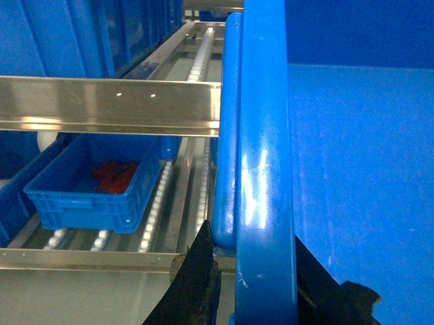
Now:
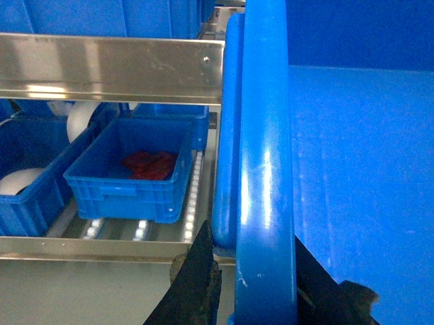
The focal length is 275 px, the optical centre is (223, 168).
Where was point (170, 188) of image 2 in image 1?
[125, 201]
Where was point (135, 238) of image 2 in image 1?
[93, 248]
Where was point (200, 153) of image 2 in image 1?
[169, 162]
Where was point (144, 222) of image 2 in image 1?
[103, 232]
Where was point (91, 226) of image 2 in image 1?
[53, 236]
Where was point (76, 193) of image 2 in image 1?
[37, 205]
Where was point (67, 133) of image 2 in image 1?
[37, 144]
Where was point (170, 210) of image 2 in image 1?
[127, 221]
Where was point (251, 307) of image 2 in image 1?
on the gripper
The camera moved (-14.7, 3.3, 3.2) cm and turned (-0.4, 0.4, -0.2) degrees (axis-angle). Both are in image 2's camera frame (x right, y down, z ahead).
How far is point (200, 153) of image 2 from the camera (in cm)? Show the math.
In image 1: (169, 162)
Lens distortion: small
With the camera's turn undone = (169, 162) rotated by (0.4, -0.4, 0.2) degrees = (167, 160)
Parallax in x = 167 − 200 = -33 px
Pixels from centre = 167 − 223 = -56 px
Depth = (focal length × move right − pixels from centre × move ahead) / parallax = (275 × (-14.7) − (-56) × 3.2) / (-33) = (-4042.5 − (-179.2)) / (-33) = -3863.3 / (-33) = 117.1 cm
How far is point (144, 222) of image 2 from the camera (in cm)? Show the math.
In image 1: (103, 232)
Lens distortion: small
With the camera's turn undone = (103, 232) rotated by (0.4, -0.4, 0.2) degrees = (101, 230)
Parallax in x = 101 − 144 = -43 px
Pixels from centre = 101 − 223 = -122 px
Depth = (focal length × move right − pixels from centre × move ahead) / parallax = (275 × (-14.7) − (-122) × 3.2) / (-43) = (-4042.5 − (-390.4)) / (-43) = -3652.1 / (-43) = 84.9 cm
